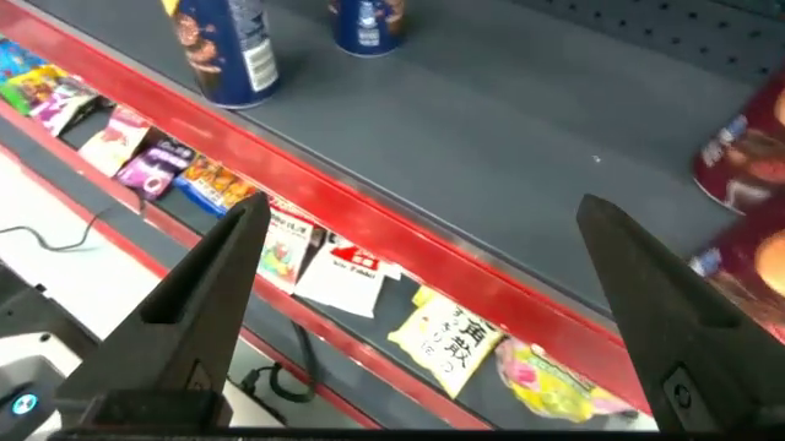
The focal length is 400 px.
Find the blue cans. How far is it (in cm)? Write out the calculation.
Position in the image: (227, 49)
Edges: (187, 58), (269, 37)
Size in pixels = √((269 − 187)² + (58 − 37)²) = 85 px
Physical size ≈ 5.8 cm
Depth = focal length × physical size ÷ size in pixels = 400 × 5.8 ÷ 85 = 27.3 cm
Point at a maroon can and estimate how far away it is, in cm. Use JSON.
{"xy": [748, 159], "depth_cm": 25.9}
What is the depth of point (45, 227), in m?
1.257
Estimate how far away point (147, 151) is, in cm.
81.0
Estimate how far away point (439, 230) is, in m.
0.257
